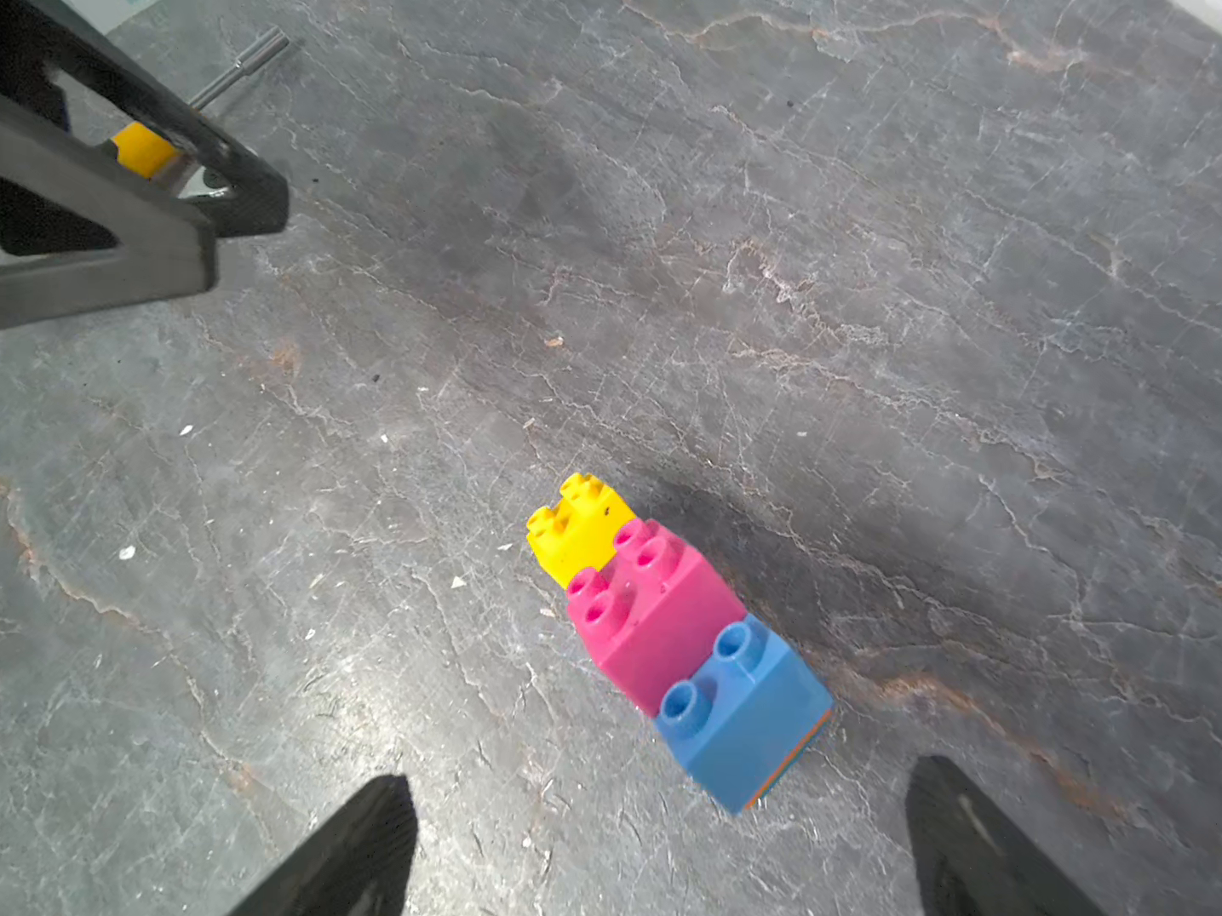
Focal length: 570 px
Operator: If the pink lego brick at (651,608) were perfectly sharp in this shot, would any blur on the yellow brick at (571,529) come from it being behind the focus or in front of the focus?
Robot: behind the focus
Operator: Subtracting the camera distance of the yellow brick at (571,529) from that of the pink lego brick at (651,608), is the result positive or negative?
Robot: negative
